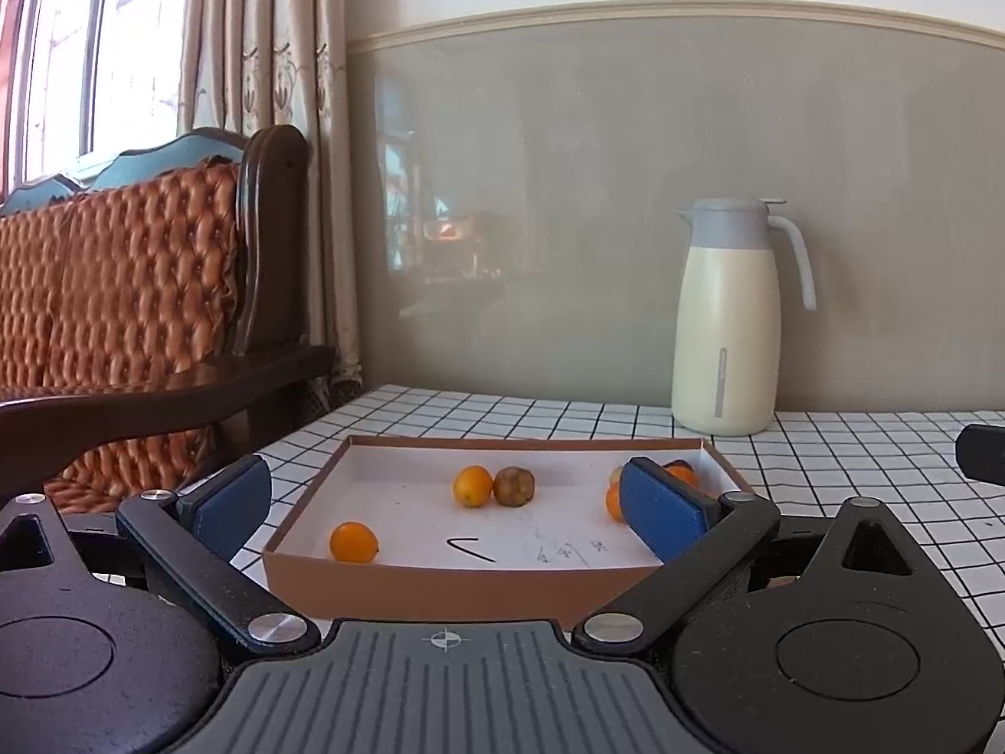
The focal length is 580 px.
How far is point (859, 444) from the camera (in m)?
0.53
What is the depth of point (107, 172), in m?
0.98
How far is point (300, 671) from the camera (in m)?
0.05
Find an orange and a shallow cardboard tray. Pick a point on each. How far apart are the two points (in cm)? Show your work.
Orange: pixel (351, 544), depth ≈ 37.9 cm
Shallow cardboard tray: pixel (486, 572), depth ≈ 30.0 cm
Offset across the image ≈ 9.1 cm
Depth offset = 37.9 − 30.0 = 7.9 cm
Straight-line distance = √(offset across the image² + depth offset²) = √(9.1² + 7.9²) = 12.1 cm
